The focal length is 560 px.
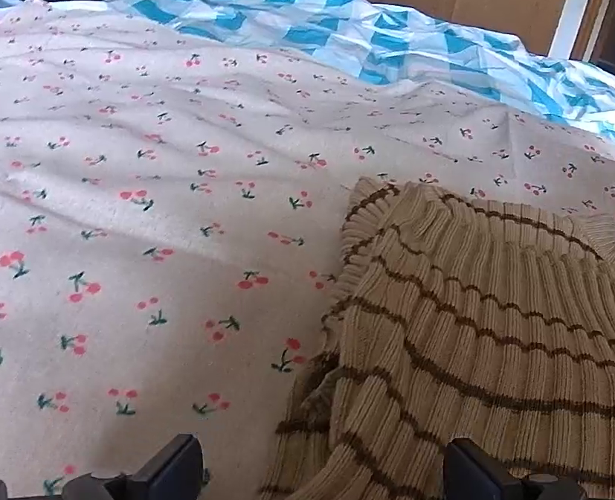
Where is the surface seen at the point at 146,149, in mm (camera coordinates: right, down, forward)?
(-99, -64, 332)

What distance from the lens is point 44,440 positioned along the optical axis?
0.530ft

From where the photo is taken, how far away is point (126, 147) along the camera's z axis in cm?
33.1

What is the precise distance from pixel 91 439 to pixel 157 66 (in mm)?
406

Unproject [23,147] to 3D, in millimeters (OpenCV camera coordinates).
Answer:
(-178, -69, 314)

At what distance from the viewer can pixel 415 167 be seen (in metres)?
0.379

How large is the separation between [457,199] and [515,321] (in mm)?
125

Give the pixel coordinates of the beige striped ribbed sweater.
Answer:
(578, 367)

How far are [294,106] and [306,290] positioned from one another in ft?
0.842

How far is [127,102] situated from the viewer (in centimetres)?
40.3

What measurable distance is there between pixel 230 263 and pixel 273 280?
0.022 meters

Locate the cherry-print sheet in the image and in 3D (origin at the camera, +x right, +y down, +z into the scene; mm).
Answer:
[57, 247], at (-117, -4, 243)

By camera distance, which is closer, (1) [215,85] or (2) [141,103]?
(2) [141,103]

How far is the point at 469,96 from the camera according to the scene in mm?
550

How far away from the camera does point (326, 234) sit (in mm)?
298

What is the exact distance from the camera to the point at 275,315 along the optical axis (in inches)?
9.34

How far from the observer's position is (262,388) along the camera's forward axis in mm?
202

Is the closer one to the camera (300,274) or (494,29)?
(300,274)

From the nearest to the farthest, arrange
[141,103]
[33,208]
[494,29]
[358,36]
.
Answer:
[33,208] → [141,103] → [358,36] → [494,29]
